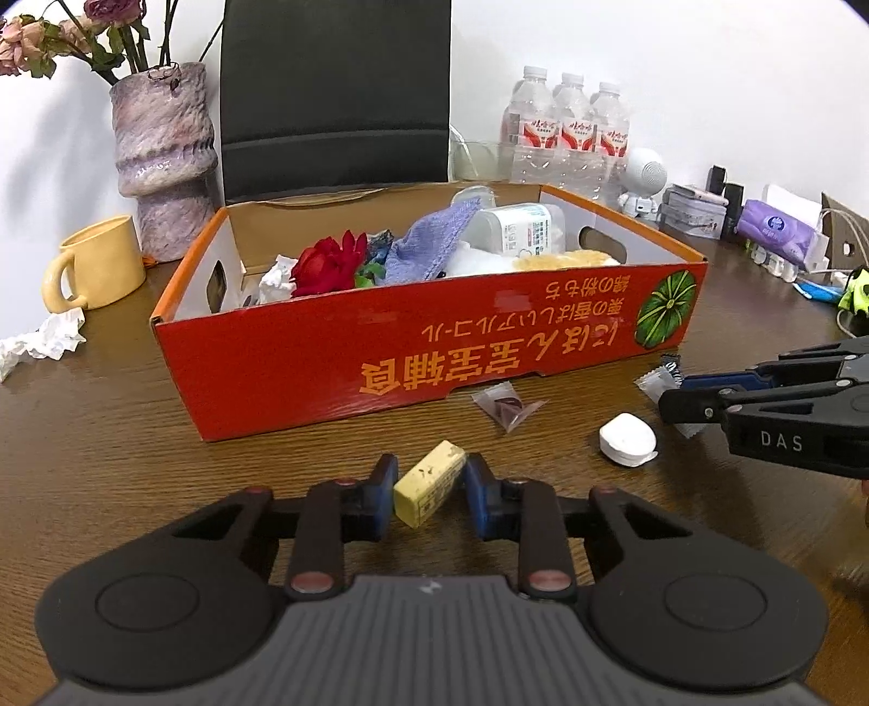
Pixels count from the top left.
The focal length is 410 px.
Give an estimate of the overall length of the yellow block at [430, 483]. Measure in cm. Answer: I'd put the yellow block at [430, 483] at 4 cm.
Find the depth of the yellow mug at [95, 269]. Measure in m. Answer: I'd say 0.29 m.
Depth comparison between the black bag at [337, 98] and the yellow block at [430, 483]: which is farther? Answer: The black bag, by depth.
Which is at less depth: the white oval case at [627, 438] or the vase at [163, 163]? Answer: The white oval case, I think.
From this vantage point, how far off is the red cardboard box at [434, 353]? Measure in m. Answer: About 0.19 m from the camera.
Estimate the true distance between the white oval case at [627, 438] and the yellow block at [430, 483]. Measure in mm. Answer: Straight line: 99 mm.
